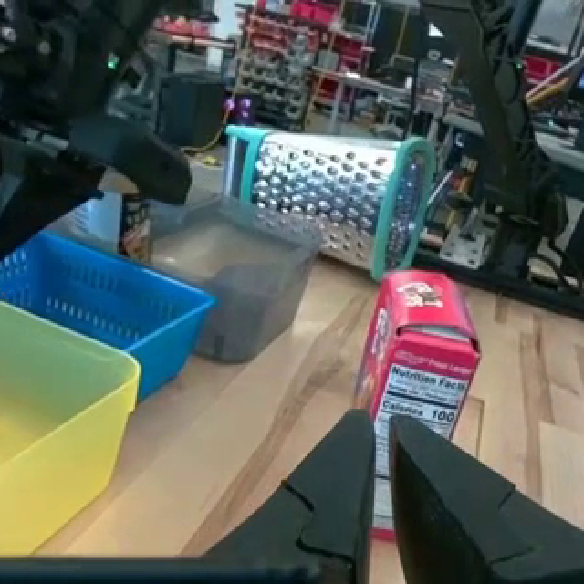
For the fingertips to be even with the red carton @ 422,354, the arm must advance 6.1 inches.
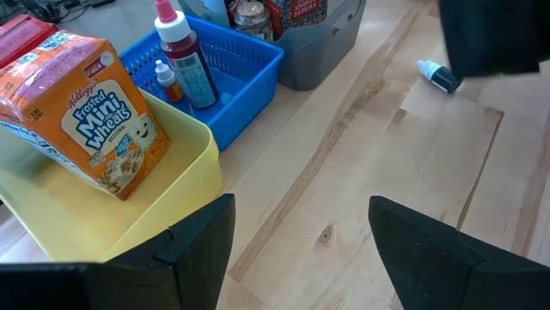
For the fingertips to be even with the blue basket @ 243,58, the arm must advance 8.6 inches.
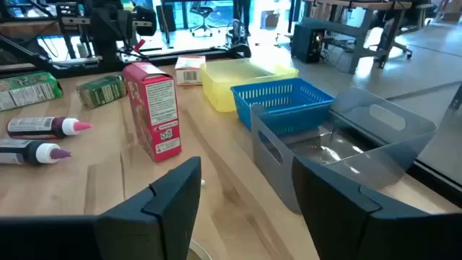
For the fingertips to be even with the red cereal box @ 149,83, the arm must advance 7.2 inches.
